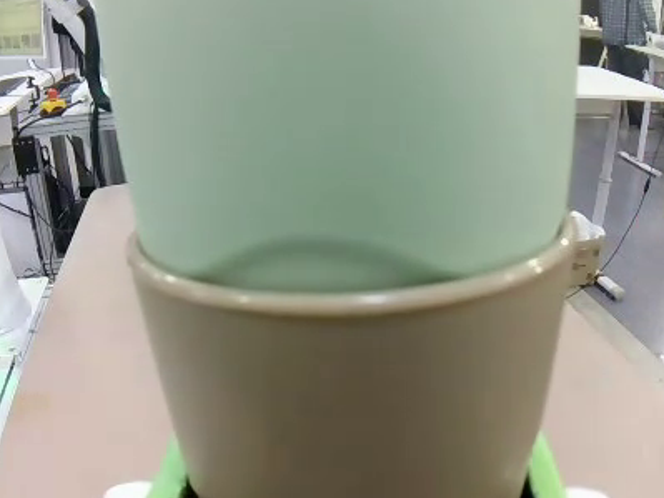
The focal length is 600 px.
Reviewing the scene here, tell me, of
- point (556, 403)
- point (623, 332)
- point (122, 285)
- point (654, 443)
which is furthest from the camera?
point (623, 332)

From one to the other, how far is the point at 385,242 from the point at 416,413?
0.95 inches

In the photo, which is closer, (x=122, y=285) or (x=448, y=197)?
(x=448, y=197)

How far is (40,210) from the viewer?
2.346 meters

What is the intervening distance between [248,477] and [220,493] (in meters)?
0.010

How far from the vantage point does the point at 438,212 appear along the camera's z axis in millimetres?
69

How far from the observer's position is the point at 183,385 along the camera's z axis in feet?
0.280

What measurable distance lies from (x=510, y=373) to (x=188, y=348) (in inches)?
1.77

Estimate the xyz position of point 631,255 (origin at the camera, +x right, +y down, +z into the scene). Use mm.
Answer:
(1481, 31, 2708)

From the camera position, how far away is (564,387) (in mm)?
525

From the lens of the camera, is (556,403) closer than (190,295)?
No

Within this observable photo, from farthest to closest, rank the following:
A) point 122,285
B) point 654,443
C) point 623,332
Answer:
1. point 623,332
2. point 122,285
3. point 654,443

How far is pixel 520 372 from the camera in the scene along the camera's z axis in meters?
0.082

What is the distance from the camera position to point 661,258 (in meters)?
2.684

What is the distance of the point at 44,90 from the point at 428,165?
2923 mm

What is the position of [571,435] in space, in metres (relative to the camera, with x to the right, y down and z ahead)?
(0.204, 0.158, 0.464)

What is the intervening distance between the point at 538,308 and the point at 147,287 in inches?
2.15

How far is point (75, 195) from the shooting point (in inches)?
110.89

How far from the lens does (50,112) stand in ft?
7.171

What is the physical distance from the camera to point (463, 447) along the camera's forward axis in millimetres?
82

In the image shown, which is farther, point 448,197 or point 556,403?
point 556,403

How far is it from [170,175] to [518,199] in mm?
44

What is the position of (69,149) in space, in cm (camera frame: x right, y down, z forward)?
(-122.3, -46.7, 257.8)
